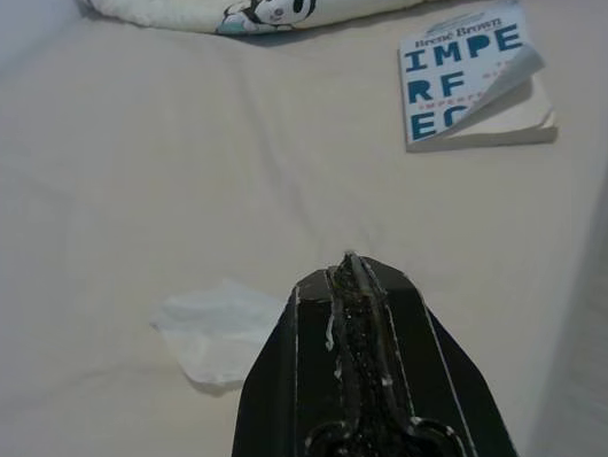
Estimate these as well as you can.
(1) Tell me the distance from the viewpoint to the spot at pixel column 53, row 345.
Solution: 39.6 cm or so.
(2) Which is nearer in depth, the spot at pixel column 306, row 319 or the spot at pixel column 586, row 173?
Solution: the spot at pixel column 306, row 319
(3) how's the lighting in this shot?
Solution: dim and a bit flat
(4) Distance from camera: which is greater, the crumpled tissue at pixel column 216, row 327 or the spot at pixel column 403, row 33?
Solution: The spot at pixel column 403, row 33.
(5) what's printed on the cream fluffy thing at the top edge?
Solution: a black and white cartoon character
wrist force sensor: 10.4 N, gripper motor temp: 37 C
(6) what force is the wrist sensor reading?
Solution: The wrist force sensor reads 10.4 N.
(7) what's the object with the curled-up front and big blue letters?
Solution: a paperback book
(8) I'd like to know the distance between the crumpled tissue at pixel column 216, row 327 and the spot at pixel column 403, row 33.
Solution: Just about 46.6 cm.
